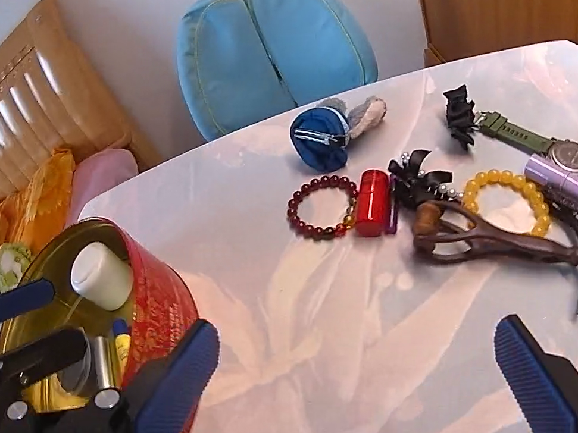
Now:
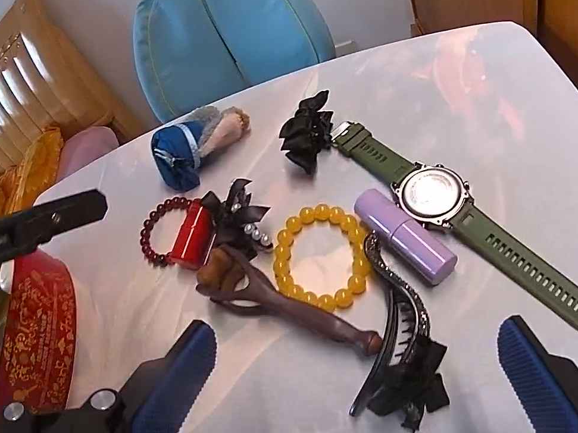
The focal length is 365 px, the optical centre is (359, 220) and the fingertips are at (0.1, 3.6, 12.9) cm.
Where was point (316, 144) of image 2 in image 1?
[471, 125]
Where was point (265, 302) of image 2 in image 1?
[494, 237]
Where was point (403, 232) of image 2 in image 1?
[571, 180]
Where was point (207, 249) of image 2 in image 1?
[390, 212]
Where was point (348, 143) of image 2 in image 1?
[493, 126]
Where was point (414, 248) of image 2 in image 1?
out of view
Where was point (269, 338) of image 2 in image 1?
[482, 277]
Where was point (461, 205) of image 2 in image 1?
out of view
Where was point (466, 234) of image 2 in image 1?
out of view
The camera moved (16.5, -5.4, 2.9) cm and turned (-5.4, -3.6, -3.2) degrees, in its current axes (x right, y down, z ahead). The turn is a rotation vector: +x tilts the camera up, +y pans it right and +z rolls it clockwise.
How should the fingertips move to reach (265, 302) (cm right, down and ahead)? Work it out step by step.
Match in image 1: (494, 237)
Lens distortion: small
Without the rotation = (494, 237) rotated by (5.4, 3.6, 3.2) degrees = (520, 211)
Parallax in x = 520 - 265 = 255 px
Pixels from centre = 520 - 359 = 161 px
Depth = (focal length · move right - pixels from centre · move ahead) / parallax = (365 · 16.5 - 161 · 2.9) / 255 = (6022.5 - 466.9) / 255 = 5555.6 / 255 = 21.8 cm
Right of the camera ≈ -5.9 cm
Down from the camera ≈ 5.1 cm
From the fingertips = (right, down, depth) - fingertips = (-5.9, 5.1, 21.8) - (0.1, 3.6, 12.9) = (-6.0, 1.5, 8.9) cm
Would the fingertips close on that exact spot? no
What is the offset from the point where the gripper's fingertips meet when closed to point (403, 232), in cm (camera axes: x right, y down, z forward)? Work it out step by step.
Match in image 1: (571, 180)
Lens distortion: too large to triangulate
Depth ≈ 21.7 cm
Right of the camera = (x - centre x) · depth / focal length = (403 - 359) · 21.7 / 365 = 2.6 cm
Down from the camera = (y - centre y) · depth / focal length = (232 - 220) · 21.7 / 365 = 0.7 cm
From the fingertips = (right, down, depth) - fingertips = (2.6, 0.7, 21.7) - (0.1, 3.6, 12.9) = (2.5, -2.9, 8.8) cm
Would the fingertips close on that exact spot? no
